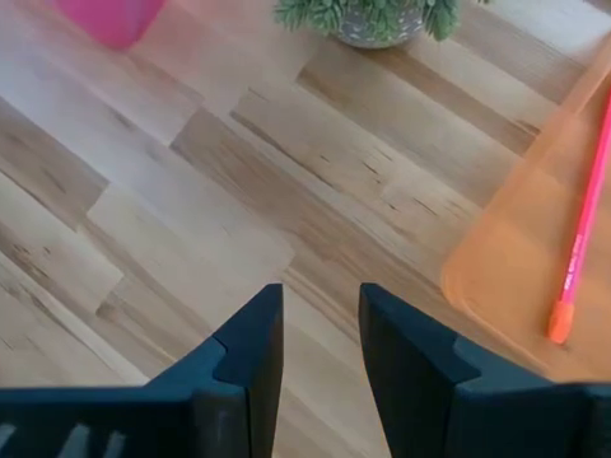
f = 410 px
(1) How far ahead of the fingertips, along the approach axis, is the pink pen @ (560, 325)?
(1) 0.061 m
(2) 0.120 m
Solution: 2
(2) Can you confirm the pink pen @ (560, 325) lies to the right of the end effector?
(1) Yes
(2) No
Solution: 1
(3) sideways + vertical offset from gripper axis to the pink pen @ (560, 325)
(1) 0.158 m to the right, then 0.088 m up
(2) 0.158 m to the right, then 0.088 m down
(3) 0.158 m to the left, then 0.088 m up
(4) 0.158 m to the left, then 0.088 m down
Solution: 2
